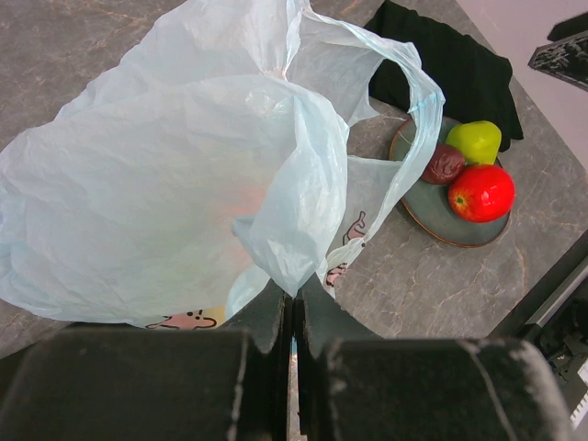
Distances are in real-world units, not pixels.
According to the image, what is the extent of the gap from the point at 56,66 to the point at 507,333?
0.671 meters

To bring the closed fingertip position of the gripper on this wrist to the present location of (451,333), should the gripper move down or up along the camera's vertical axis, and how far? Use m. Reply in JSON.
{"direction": "down", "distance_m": 0.127}

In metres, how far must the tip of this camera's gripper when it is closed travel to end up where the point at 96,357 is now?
0.118

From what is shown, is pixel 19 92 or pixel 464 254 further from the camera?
pixel 464 254

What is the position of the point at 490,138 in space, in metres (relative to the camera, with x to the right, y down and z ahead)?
(0.267, -0.117, 0.499)

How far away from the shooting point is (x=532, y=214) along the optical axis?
587mm

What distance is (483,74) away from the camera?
24.25 inches

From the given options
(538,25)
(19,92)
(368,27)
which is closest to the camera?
(19,92)

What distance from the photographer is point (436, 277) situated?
0.486 meters

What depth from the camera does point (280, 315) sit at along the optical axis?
9.0 cm

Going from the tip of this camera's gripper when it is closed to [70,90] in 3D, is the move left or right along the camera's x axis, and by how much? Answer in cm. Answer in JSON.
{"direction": "left", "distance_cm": 26.2}

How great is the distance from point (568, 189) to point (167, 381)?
2.581ft

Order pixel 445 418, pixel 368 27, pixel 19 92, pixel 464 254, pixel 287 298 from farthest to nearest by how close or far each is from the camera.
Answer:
1. pixel 368 27
2. pixel 464 254
3. pixel 19 92
4. pixel 287 298
5. pixel 445 418

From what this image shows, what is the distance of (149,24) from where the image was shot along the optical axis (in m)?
0.472

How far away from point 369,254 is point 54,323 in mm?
350

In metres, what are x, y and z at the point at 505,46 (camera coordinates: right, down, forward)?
(0.414, -0.352, 0.714)

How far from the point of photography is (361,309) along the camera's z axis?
1.433 feet

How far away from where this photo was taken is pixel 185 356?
0.032m

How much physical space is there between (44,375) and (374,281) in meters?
0.443

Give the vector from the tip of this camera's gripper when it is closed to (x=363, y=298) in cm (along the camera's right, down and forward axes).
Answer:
(8.0, 7.5, 29.3)

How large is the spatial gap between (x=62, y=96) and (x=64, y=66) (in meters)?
0.041

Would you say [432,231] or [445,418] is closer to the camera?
[445,418]

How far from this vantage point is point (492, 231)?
51.4cm

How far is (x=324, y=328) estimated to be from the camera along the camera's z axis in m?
0.082

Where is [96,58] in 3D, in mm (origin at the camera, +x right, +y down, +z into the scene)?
(-247, -199, 433)

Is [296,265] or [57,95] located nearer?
[296,265]

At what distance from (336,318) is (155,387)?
0.062m
